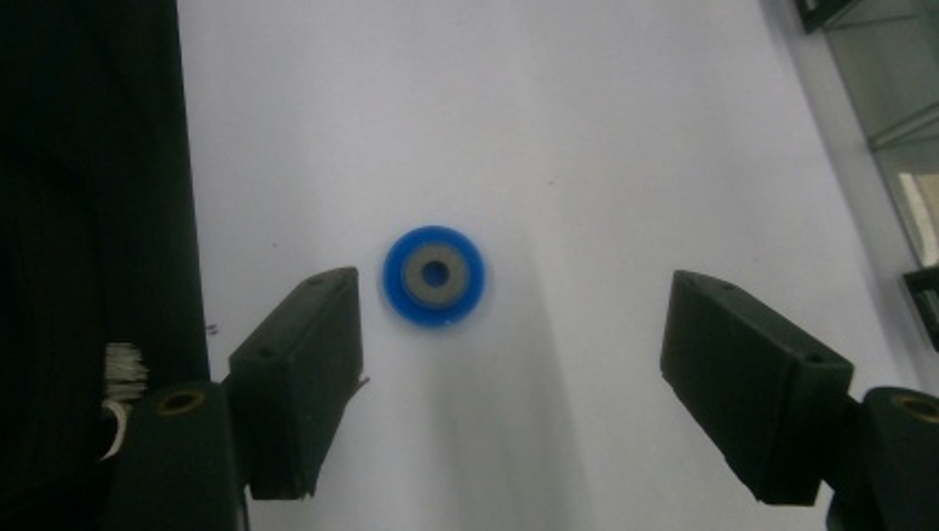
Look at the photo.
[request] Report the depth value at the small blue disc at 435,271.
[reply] 14.4 cm
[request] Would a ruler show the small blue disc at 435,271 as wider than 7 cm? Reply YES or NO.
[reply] NO
